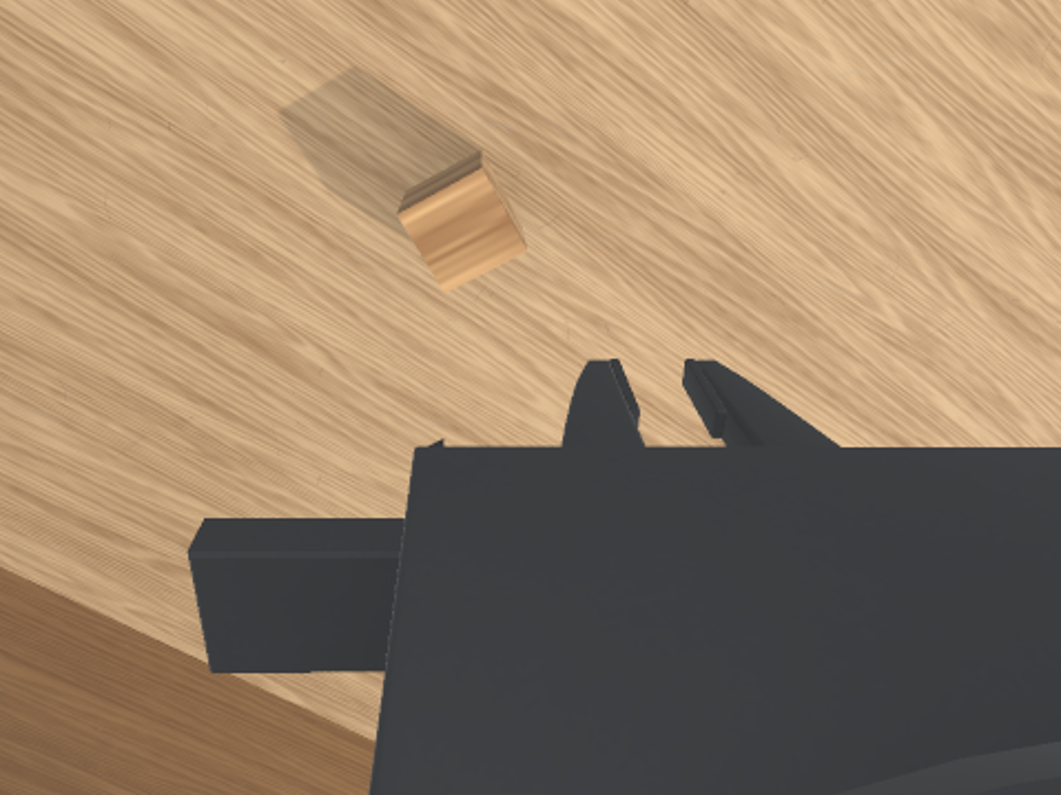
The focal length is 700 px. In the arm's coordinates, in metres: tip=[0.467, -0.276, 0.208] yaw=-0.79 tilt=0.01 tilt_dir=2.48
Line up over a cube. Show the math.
Cube: pixel (461, 222)
Spot straight below the gripper: (561, 181)
Gap right in the picture ~ -0.037 m
Gap up in the picture ~ -0.007 m
Picture right, in the arm's axes = (cos(yaw), sin(yaw)) = (cos(-0.79), sin(-0.79)) = (0.704, -0.710)
Picture up, in the arm's axes = (-sin(yaw), cos(yaw)) = (0.710, 0.704)
Move = gap right * picture right + gap up * picture up = -0.037 * (0.704, -0.710) + (-0.007) * (0.710, 0.704) = (-0.031, 0.021) m
New position = tip + move = (0.467, -0.276) + (-0.031, 0.021) = (0.436, -0.255) m
Length of the move = sqrt((-0.031)**2 + 0.021**2) = 0.037 m
Lined up already (within 0.02 m)? 0.037 >= 0.02, so no
